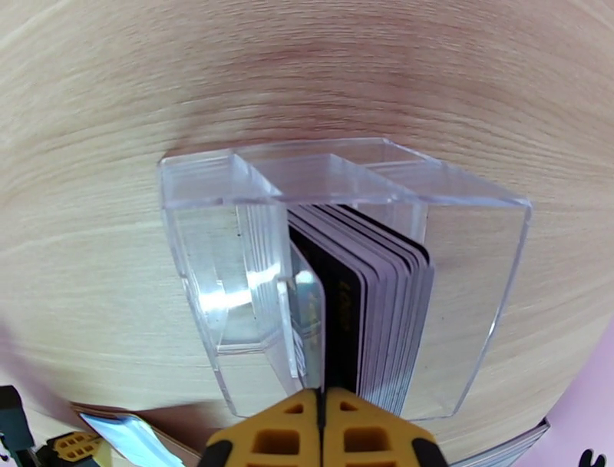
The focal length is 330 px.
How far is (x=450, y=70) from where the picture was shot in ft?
0.367

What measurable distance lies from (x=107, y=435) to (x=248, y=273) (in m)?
0.234

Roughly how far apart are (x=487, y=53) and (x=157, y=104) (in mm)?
141

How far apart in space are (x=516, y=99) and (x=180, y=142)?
152mm

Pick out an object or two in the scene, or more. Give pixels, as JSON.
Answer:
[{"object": "credit cards", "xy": [384, 307]}, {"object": "clear acrylic stand", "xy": [460, 307]}]

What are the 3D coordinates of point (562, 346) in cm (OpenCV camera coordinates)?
(24.0, 10.3, 22.9)

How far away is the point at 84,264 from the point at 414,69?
0.590ft

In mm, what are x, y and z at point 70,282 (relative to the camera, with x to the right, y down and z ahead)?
(-137, 23, 136)

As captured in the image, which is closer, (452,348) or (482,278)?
(482,278)

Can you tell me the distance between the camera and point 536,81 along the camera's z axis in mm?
115

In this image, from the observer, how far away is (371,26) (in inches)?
3.99

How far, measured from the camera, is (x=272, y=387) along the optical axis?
0.188 meters

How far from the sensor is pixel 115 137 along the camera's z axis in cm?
10.8

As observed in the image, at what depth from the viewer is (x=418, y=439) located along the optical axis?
0.061 meters

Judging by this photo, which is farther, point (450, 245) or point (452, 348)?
point (452, 348)

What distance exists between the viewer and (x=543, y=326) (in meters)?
0.203

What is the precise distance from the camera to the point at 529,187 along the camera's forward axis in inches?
5.60

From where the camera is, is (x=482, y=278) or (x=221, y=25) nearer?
(x=221, y=25)
